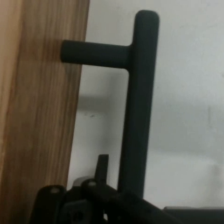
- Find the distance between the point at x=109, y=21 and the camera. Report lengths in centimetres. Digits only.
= 23.6
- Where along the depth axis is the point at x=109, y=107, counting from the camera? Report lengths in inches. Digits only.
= 9.0
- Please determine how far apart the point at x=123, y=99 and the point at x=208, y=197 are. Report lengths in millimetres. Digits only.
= 99
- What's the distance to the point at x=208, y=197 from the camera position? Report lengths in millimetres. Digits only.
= 210
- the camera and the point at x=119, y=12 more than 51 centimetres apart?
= nope
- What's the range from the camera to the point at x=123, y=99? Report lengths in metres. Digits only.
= 0.228
